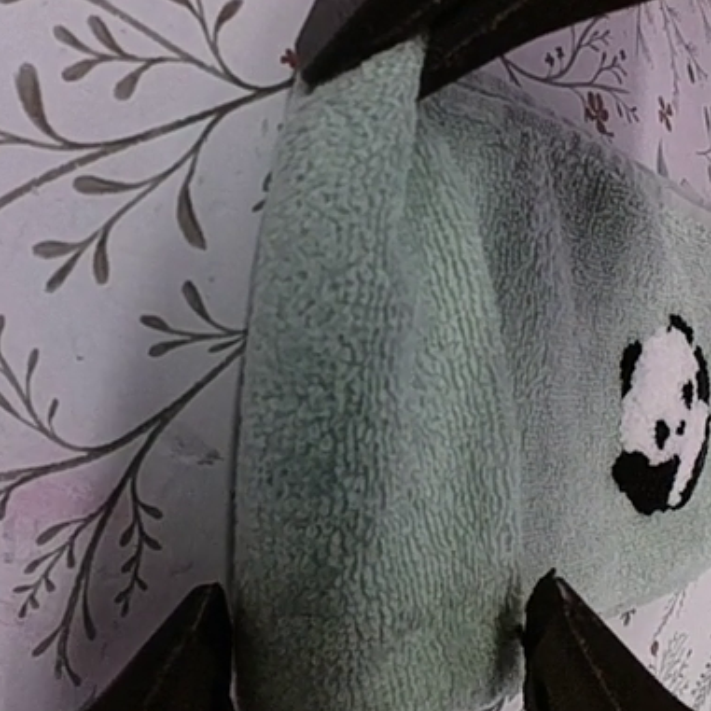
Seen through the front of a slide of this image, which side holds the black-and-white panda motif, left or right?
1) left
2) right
2)
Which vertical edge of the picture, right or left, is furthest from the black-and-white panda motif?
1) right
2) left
2)
